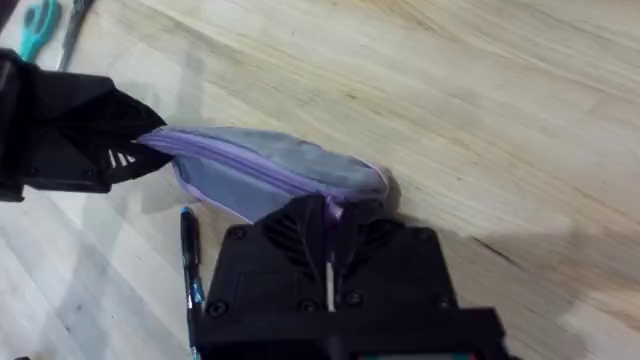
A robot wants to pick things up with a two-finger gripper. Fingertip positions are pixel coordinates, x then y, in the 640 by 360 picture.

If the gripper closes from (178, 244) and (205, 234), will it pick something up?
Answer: Yes

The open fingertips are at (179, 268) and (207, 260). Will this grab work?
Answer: Yes

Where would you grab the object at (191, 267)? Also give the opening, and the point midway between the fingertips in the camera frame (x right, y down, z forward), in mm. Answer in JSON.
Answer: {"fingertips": [[179, 268], [206, 262]], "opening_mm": 33, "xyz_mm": [-130, 90, 360]}

